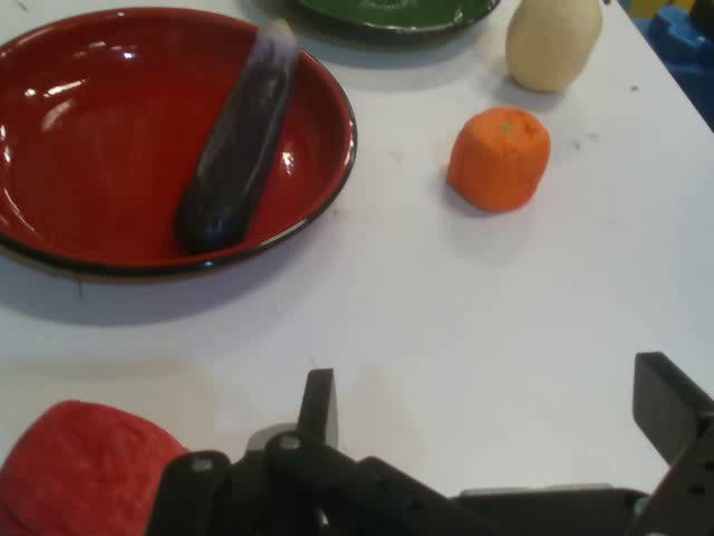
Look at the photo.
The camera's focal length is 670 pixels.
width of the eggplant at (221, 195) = 3.9 centimetres
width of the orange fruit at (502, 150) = 6.1 centimetres
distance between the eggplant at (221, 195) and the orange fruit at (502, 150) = 17.6 centimetres
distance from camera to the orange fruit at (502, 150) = 42.3 centimetres
